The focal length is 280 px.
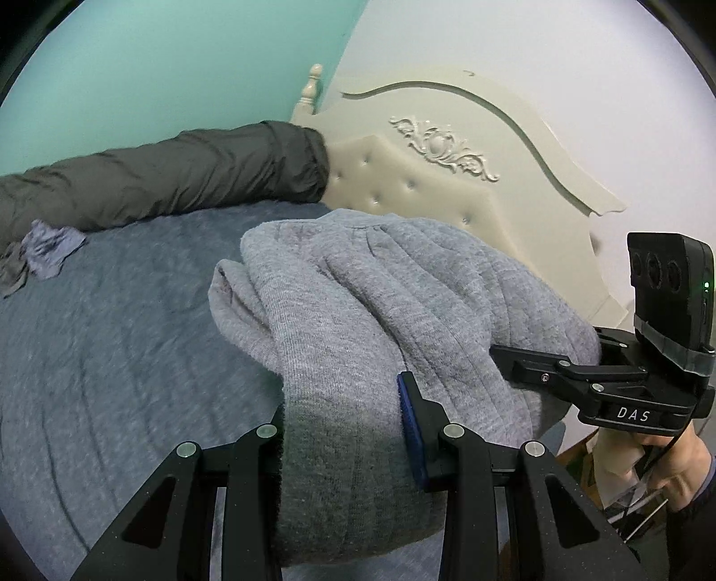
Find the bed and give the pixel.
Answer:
[112,335]

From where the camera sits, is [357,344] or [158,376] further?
[158,376]

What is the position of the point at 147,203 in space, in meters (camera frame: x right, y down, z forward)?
(-0.614, -0.290, 0.580)

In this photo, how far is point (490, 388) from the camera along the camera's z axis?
0.126 m

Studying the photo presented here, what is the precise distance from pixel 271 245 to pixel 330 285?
0.159 ft

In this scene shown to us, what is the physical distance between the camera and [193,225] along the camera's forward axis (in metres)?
0.682

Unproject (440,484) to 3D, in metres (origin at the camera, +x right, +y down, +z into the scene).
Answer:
(0.024, 0.054, 0.065)

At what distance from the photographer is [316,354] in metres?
0.102

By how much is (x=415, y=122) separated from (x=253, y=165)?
52.6 centimetres

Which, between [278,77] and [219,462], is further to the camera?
[278,77]

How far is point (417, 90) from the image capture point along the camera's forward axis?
2.022 ft

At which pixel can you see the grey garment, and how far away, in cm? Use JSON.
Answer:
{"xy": [358, 322], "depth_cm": 12.9}

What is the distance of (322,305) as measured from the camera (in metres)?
0.126

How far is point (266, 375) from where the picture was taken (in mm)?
457

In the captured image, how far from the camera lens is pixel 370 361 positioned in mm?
112

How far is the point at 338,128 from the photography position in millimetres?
859

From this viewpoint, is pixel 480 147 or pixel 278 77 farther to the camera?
pixel 278 77

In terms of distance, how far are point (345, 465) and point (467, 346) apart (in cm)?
8.9

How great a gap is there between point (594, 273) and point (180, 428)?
876 millimetres
